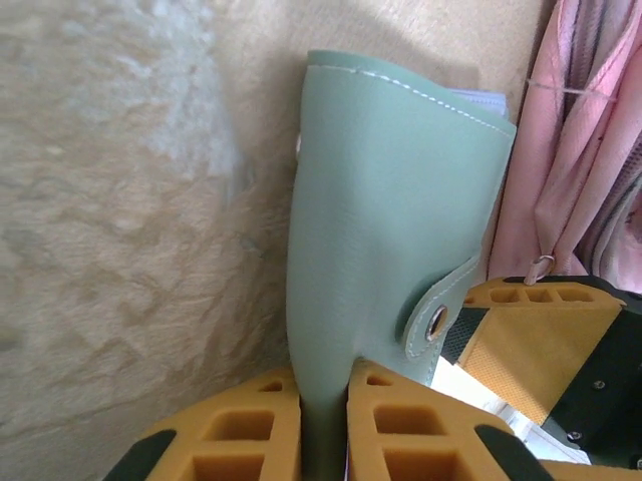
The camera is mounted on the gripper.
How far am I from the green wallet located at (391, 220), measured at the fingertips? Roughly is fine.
Around 45 mm to the green wallet located at (391, 220).
